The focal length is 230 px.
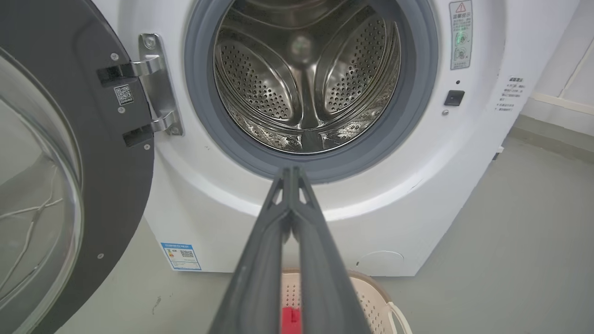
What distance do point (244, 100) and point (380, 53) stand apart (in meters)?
0.43

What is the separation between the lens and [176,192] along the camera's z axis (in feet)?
1.32

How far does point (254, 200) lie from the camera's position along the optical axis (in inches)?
17.19

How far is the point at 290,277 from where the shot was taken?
0.46m

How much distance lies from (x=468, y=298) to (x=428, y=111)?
1.720ft

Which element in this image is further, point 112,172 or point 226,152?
point 226,152

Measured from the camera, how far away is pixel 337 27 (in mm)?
609

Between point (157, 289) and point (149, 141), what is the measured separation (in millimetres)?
447

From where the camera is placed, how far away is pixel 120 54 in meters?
0.24

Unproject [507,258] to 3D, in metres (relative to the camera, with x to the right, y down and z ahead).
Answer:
(0.625, 0.286, 0.634)

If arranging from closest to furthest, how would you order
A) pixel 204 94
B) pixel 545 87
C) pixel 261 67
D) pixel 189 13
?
pixel 189 13 → pixel 204 94 → pixel 261 67 → pixel 545 87

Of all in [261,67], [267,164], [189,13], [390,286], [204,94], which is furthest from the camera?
[261,67]

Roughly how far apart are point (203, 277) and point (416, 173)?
55.3 cm

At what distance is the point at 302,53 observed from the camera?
2.127 feet

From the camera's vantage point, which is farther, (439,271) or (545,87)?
(545,87)

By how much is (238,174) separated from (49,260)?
0.25 meters

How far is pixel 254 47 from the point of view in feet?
2.11

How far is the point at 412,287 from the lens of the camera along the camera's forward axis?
0.57 meters

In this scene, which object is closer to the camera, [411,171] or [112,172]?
[112,172]

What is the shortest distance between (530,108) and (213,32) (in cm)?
182.6

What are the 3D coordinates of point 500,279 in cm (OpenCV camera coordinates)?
(55.6, 32.1, 58.3)

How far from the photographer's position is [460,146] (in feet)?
1.13

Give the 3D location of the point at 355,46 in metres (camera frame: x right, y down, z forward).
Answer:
(0.172, -0.325, 0.643)
